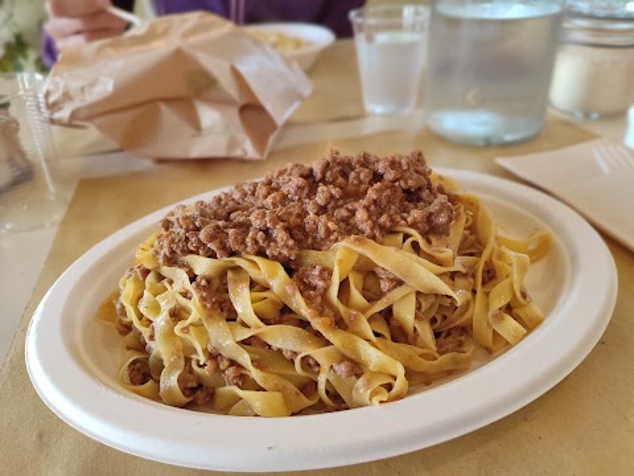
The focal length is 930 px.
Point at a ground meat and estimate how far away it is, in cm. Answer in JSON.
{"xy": [308, 209], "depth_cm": 45.9}
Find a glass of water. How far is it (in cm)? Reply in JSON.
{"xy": [390, 56], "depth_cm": 67.4}
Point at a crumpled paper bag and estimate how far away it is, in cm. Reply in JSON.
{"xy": [180, 89], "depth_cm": 62.1}
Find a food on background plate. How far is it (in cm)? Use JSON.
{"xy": [318, 290], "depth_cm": 43.9}
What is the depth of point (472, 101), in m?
0.627
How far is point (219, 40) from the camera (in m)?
0.630
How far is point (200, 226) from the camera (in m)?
0.455
